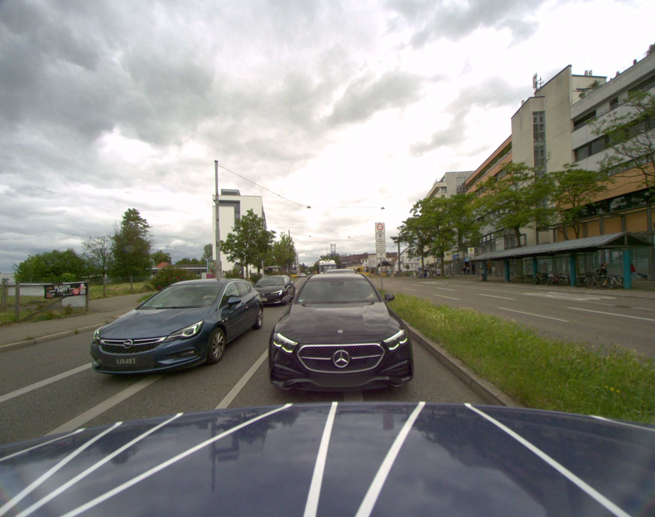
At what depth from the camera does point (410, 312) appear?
7764mm

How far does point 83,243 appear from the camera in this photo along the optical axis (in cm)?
4514

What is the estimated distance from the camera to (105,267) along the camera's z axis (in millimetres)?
46514

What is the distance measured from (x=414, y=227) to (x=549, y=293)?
2450cm

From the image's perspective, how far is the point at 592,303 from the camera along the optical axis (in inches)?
495

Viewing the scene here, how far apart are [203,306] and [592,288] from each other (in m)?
24.9

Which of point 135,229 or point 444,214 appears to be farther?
point 135,229

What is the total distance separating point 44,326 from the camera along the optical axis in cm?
865

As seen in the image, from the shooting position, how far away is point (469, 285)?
2647 cm

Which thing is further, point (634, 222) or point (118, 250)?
point (118, 250)

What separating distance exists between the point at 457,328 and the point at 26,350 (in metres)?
9.90

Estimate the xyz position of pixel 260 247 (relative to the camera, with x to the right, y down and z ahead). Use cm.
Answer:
(-771, -120, 3044)

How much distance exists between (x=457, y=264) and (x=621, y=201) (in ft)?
102

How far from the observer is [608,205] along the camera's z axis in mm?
25491

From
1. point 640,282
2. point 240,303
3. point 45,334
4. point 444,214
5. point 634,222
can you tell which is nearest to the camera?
point 240,303

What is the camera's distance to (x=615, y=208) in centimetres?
2720

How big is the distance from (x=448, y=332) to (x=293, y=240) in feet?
172

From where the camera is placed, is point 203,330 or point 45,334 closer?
point 203,330

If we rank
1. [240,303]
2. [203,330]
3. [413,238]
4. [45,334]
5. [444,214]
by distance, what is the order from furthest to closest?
[413,238], [444,214], [45,334], [240,303], [203,330]

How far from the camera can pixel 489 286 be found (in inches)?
956

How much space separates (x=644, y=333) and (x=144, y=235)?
6797 centimetres

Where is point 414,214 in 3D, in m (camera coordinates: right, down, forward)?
(14.10, -6.98, 41.62)

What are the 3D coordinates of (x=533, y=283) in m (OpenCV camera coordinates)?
(18.14, 2.26, 22.01)
